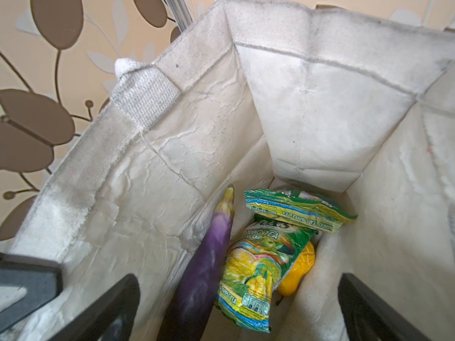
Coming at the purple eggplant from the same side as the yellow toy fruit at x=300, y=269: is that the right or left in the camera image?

right

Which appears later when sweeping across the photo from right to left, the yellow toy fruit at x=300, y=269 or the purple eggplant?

the purple eggplant

